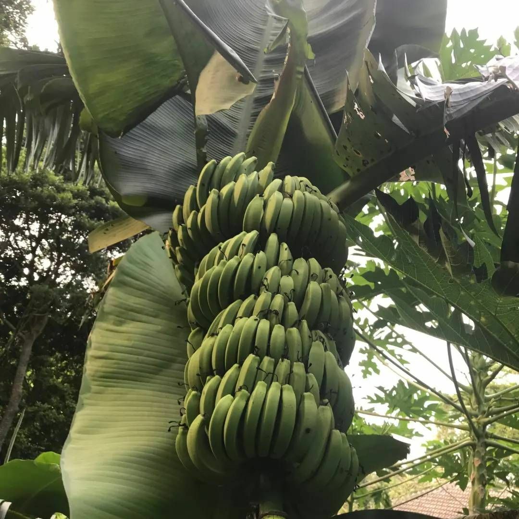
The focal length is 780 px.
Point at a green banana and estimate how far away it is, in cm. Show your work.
Location: (253, 418)
Opposite edges: (247, 457), (260, 380)
Apparent span = √((260 - 247)² + (457 - 380)²) = 78 px
Real span ≈ 16.8 cm
Depth = focal length · real span / apparent span = 780 · 16.8 / 78 = 168.0 cm
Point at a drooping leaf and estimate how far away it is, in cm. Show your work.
Location: (376, 452)
Opposite edges: (357, 453), (409, 450)
Apparent span = √((409 - 357)² + (453 - 450)²) = 52 px
Real span ≈ 14.8 cm
Depth = focal length · real span / apparent span = 780 · 14.8 / 52 = 222.0 cm
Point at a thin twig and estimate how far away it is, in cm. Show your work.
Location: (415, 420)
Opposite edges: (355, 411), (468, 428)
Apparent span = √((468 - 355)² + (428 - 411)²) = 114 px
Real span ≈ 42.8 cm
Depth = focal length · real span / apparent span = 780 · 42.8 / 114 = 292.8 cm
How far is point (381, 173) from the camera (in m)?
2.29
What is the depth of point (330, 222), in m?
2.06
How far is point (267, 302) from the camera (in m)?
1.83
